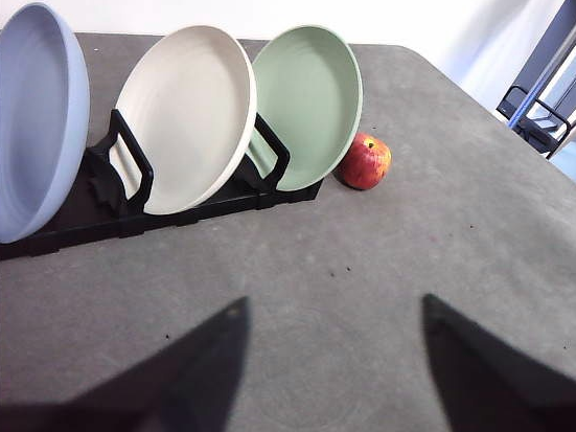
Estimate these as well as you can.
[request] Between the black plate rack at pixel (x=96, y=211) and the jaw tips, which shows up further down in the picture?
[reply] The jaw tips are further down in the picture.
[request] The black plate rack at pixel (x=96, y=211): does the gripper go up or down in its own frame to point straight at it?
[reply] Go down.
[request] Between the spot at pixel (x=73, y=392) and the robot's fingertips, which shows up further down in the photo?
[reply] The spot at pixel (x=73, y=392) is further down in the photo.
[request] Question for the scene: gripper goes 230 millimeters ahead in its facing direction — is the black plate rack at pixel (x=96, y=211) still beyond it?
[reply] Yep
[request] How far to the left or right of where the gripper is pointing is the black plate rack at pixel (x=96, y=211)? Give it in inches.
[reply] 9.5 inches to the left, more or less.
